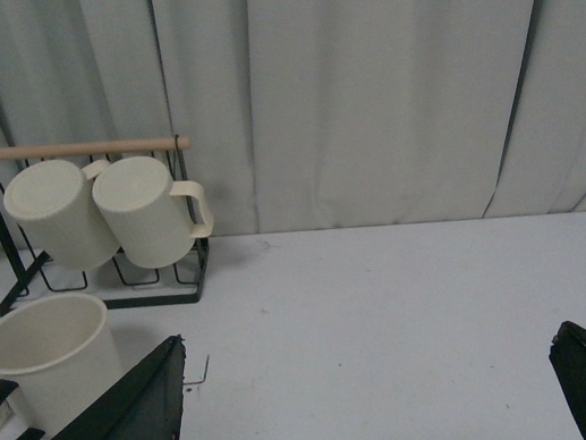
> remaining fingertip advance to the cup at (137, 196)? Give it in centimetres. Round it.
Approximately 31cm.
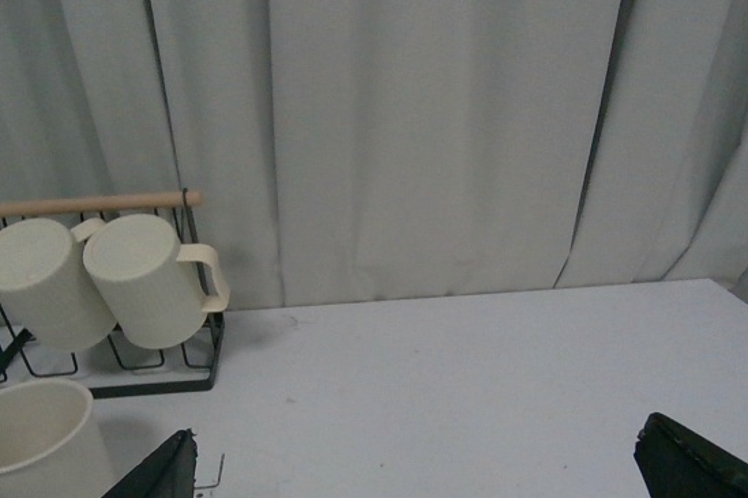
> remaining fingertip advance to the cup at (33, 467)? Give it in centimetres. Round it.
Approximately 16cm.
